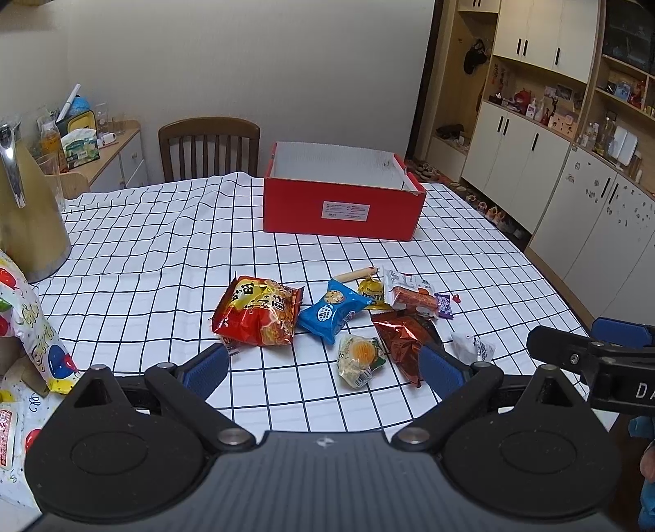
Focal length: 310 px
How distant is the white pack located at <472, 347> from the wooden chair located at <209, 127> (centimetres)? 123.4 centimetres
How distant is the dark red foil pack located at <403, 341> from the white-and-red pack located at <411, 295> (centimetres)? 9.2 centimetres
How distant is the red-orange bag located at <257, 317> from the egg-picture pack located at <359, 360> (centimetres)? 12.6 centimetres
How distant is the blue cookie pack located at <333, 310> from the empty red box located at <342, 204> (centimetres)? 21.3 centimetres
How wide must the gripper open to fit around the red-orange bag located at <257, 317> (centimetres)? 9.4 centimetres
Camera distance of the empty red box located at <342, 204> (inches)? 20.3 inches
